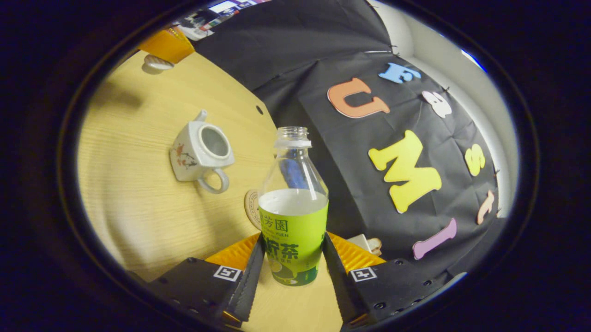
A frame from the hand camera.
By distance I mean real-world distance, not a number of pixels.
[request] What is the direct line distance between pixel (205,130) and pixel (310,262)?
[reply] 0.202m
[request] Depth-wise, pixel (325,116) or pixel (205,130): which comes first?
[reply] pixel (205,130)
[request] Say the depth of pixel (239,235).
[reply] 0.201m
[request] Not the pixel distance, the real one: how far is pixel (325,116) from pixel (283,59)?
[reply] 0.599m
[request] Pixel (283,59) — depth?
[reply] 0.761m
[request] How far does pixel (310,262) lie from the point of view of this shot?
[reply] 0.114m
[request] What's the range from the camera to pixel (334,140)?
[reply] 0.709m
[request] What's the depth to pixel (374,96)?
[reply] 0.720m
